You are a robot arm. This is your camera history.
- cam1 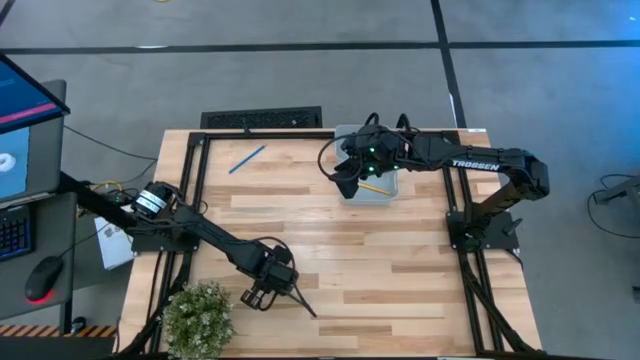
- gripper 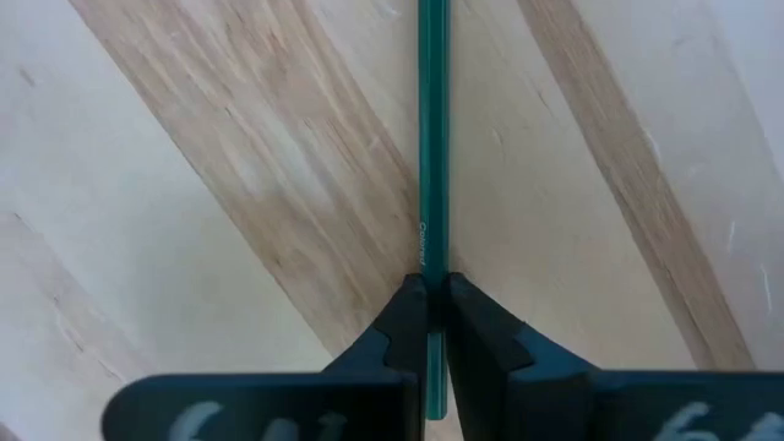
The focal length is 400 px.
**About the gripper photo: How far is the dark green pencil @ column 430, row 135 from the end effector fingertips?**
About 45mm

